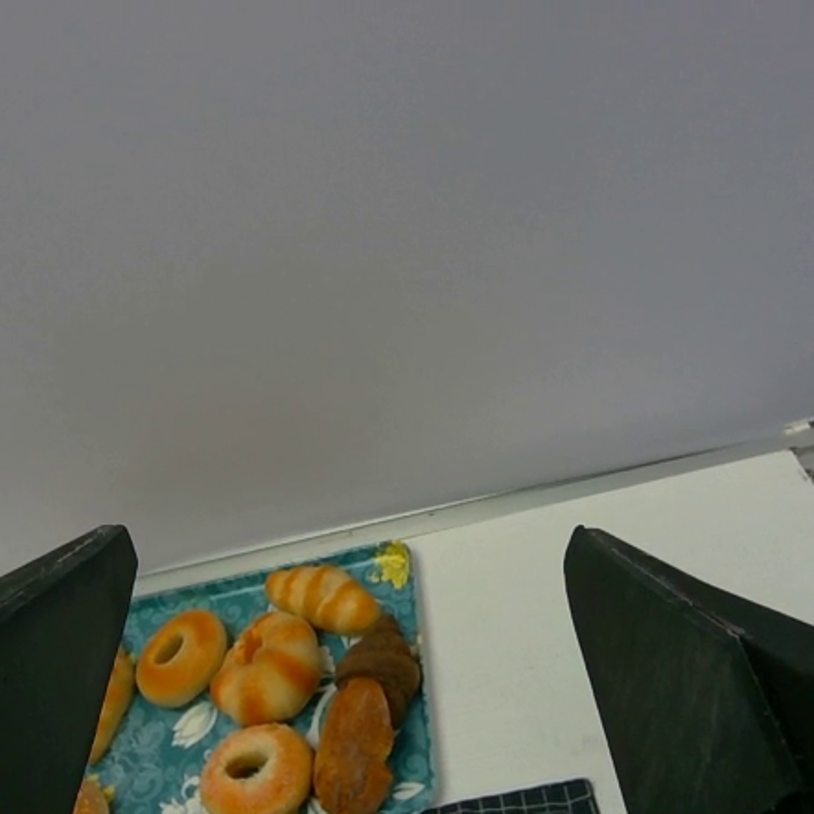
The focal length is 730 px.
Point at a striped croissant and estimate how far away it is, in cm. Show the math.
Position in the image: (319, 593)
Opposite edges: (310, 622), (338, 568)
Size in pixels = sqrt((338 - 310)^2 + (622 - 568)^2) = 61 px
Physical size ≈ 5.7 cm
Distance from the camera = focal length * physical size / size in pixels = 730 * 5.7 / 61 = 68.2 cm
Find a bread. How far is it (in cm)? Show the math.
Position in the image: (266, 680)
Opposite edges: (236, 719), (306, 624)
Size in pixels = sqrt((306 - 236)^2 + (719 - 624)^2) = 118 px
Physical size ≈ 10.1 cm
Distance from the camera = focal length * physical size / size in pixels = 730 * 10.1 / 118 = 62.5 cm
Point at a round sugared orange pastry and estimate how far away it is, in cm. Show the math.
Position in the image: (179, 662)
Opposite edges: (144, 697), (220, 621)
Size in pixels = sqrt((220 - 144)^2 + (697 - 621)^2) = 107 px
Physical size ≈ 9.8 cm
Distance from the camera = focal length * physical size / size in pixels = 730 * 9.8 / 107 = 66.9 cm
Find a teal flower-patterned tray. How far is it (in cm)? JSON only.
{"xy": [155, 759], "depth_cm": 66.0}
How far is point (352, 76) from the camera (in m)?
0.481
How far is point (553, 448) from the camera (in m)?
0.709
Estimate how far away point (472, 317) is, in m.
0.609
